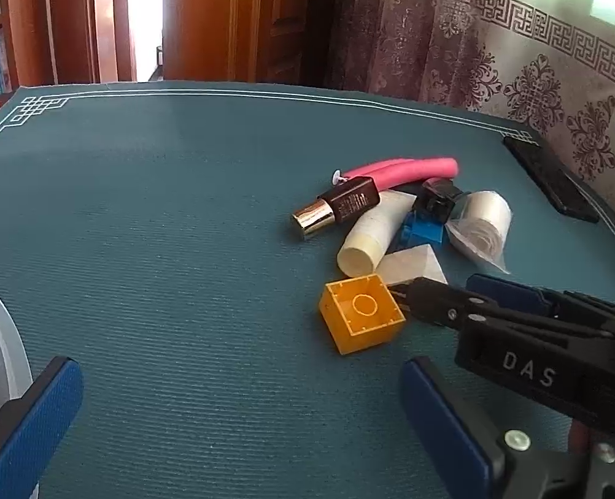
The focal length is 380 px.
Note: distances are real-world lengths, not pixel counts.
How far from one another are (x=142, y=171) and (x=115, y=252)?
0.091m

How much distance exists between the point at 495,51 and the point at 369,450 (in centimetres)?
53.5

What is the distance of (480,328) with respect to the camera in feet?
0.405

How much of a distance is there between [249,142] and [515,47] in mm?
427

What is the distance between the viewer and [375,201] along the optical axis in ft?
0.799

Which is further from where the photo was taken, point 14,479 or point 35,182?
point 35,182

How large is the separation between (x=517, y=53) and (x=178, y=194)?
0.515 metres

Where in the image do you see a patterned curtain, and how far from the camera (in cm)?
(463, 35), 48.2 cm

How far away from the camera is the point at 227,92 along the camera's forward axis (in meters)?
0.407

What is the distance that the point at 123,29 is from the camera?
48.77 inches

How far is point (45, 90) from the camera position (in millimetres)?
377

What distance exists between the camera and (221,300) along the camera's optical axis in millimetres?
195

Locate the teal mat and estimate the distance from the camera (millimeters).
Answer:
[186,200], 251 millimeters

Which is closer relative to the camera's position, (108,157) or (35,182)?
(35,182)

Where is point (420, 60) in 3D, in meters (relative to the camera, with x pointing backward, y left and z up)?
(-0.552, -0.199, 0.308)

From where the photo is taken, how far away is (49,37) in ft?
2.657

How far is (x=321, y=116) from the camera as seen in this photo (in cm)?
39.1

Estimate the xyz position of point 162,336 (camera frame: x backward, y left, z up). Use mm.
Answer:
(-171, 70, -43)

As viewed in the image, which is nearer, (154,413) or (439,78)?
(154,413)
